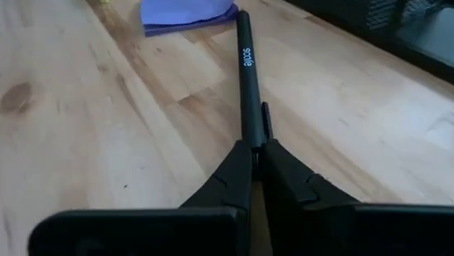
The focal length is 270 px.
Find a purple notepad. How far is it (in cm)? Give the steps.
Pixel: (185, 10)
Opposite edges: (141, 18), (232, 2)
Size in pixels = sqrt((232 - 141)^2 + (18 - 2)^2) = 92 px
True size ≈ 7.3 cm
Distance from the camera = focal length * true size / size in pixels = 270 * 7.3 / 92 = 21.4 cm
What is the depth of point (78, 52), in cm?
18.5
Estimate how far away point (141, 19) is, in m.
0.206
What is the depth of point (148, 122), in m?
0.132
